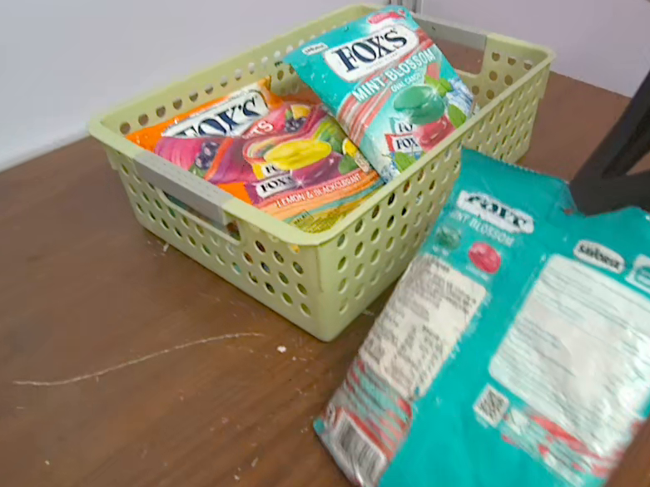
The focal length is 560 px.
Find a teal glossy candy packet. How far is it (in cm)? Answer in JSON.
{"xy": [524, 381], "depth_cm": 23.3}
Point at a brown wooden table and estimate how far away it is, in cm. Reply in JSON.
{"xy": [58, 355], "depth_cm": 33.4}
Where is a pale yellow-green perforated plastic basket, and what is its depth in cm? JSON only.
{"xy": [325, 283], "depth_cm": 30.7}
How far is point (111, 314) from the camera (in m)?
0.358
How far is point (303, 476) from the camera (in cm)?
27.7
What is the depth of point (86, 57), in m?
0.533
